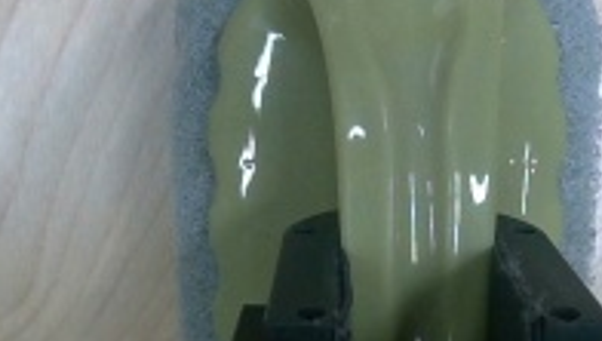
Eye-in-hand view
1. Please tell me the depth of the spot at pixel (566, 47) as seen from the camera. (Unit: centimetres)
around 12.8 centimeters
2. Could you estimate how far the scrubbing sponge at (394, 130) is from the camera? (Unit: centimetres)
around 9.2 centimeters
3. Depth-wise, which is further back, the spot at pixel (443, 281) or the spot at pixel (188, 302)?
the spot at pixel (188, 302)
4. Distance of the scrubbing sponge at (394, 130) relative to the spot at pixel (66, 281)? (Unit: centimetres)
around 10.9 centimeters
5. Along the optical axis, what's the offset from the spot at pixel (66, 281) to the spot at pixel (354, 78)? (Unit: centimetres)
around -7.4 centimeters
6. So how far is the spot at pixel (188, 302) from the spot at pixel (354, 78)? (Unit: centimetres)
around 7.6 centimeters
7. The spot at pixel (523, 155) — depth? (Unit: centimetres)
around 11.3 centimeters
